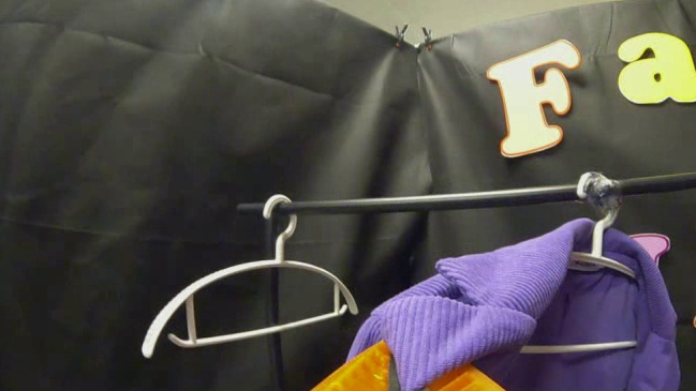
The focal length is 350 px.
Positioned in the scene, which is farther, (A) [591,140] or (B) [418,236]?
(B) [418,236]

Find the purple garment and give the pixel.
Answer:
[493,307]

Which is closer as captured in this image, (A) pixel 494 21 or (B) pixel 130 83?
(B) pixel 130 83

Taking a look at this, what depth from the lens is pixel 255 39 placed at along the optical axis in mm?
667

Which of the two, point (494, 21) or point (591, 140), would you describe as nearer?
point (591, 140)

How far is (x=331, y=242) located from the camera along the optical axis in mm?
707

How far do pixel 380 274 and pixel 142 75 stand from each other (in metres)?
0.689

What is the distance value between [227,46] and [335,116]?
30.8cm

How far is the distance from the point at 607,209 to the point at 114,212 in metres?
0.652

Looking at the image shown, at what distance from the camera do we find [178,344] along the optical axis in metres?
0.278

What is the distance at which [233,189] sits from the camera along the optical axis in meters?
0.598

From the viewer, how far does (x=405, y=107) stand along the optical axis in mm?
951

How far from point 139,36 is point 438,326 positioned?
2.309ft

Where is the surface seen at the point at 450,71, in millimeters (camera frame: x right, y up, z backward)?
(306, 435, -952)

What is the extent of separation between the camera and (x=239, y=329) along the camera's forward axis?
568 mm

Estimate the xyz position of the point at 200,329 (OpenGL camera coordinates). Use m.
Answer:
(-0.270, -0.267, -0.526)

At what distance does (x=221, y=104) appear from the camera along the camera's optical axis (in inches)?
23.76

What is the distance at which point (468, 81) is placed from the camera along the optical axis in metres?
0.896
